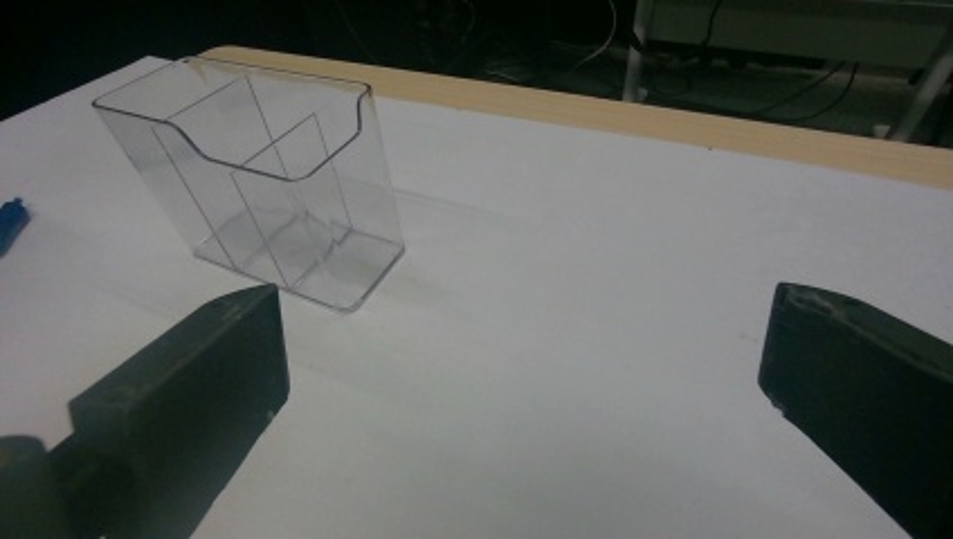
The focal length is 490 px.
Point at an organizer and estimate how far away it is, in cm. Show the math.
Location: (286, 151)
Endpoints: (133, 162), (393, 203)
Size in pixels = sqrt((393 - 133)^2 + (203 - 162)^2) = 263 px
Actual size: about 13.2 cm
Depth = focal length * actual size / size in pixels = 490 * 13.2 / 263 = 24.6 cm
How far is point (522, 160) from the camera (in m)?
0.354
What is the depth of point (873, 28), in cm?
119.7
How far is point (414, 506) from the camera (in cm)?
18.9
